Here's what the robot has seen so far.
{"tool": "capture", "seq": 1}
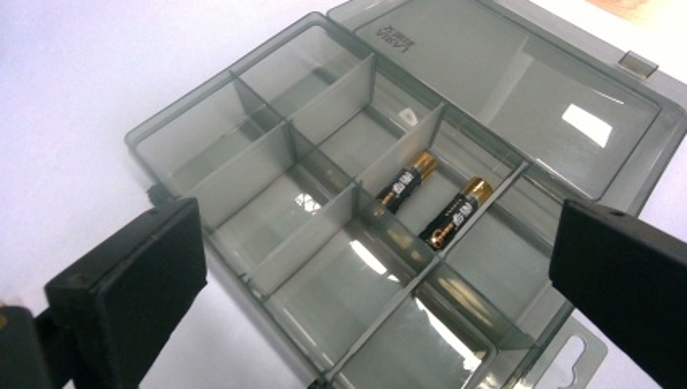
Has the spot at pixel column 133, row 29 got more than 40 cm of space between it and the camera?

no

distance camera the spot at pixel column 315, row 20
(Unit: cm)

20.8

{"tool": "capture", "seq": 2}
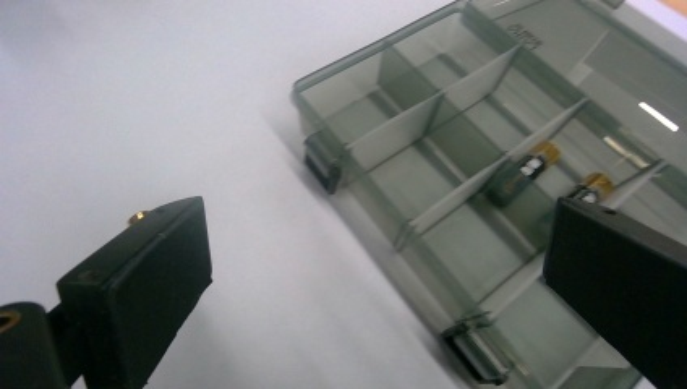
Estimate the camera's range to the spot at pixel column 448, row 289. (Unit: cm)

15.1

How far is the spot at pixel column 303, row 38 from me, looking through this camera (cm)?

25.9

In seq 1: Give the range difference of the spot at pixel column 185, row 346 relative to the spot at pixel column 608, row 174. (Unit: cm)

-2.9

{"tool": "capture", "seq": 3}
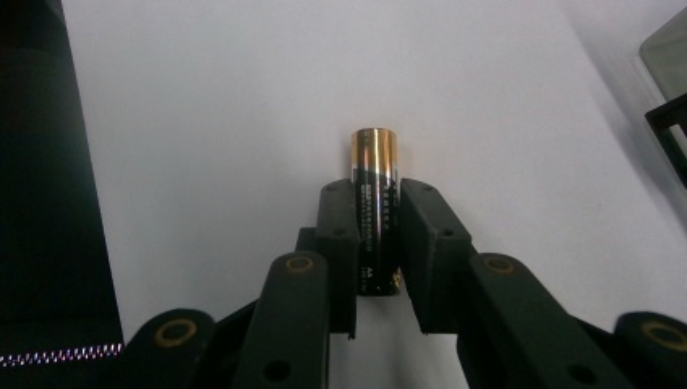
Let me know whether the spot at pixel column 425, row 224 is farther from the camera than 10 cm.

no

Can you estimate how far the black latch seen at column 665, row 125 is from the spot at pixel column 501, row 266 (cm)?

8.3

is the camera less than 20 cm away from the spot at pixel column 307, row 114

yes

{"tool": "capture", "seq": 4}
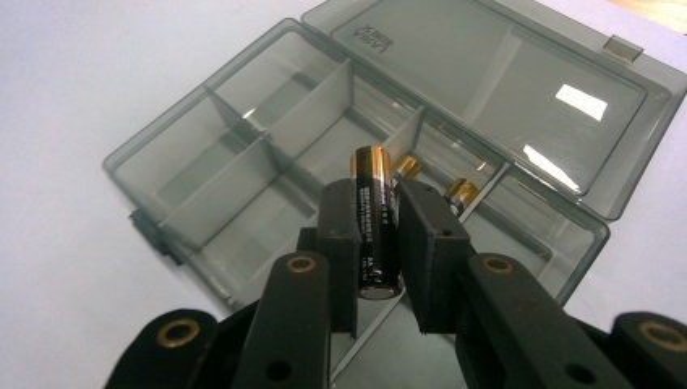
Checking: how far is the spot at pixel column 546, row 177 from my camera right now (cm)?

19.2

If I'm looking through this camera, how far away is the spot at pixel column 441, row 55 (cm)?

23.1

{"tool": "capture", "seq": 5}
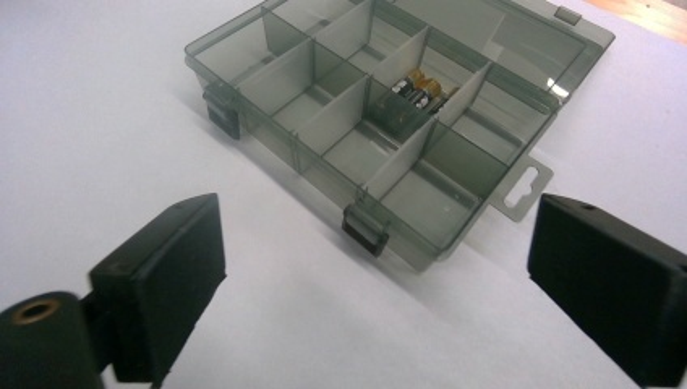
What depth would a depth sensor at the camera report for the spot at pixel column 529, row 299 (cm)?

19.1

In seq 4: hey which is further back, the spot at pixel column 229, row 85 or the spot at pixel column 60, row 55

spot at pixel column 60, row 55

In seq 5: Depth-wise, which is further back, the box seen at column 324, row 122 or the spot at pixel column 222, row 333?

box seen at column 324, row 122

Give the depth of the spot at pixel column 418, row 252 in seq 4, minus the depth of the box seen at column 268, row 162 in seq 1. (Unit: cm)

-10.4

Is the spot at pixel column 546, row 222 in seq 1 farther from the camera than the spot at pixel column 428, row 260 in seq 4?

yes

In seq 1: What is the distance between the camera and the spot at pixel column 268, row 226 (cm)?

19.2

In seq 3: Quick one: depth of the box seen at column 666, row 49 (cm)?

11.1

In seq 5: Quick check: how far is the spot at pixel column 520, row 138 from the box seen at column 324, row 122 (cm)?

13.9

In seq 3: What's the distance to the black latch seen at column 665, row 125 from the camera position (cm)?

10.6

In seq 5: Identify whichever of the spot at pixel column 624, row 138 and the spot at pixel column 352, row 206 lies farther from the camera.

spot at pixel column 624, row 138

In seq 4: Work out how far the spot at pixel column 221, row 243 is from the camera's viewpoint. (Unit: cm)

19.1

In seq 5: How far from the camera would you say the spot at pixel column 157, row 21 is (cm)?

28.8

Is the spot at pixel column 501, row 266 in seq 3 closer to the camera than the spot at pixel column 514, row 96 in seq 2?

yes

